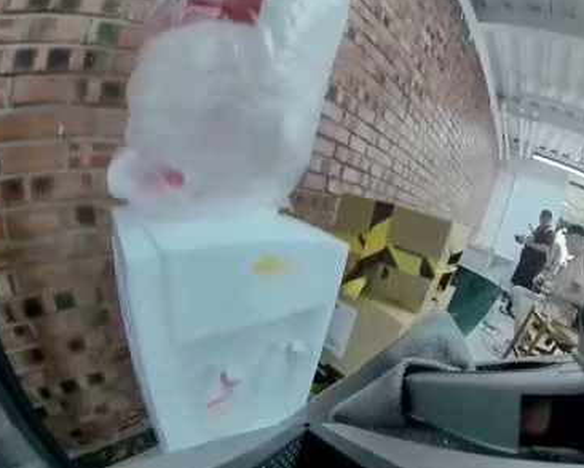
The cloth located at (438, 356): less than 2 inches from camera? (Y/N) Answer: N.
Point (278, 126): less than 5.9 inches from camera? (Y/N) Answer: N.
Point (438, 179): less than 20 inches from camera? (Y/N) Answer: N.
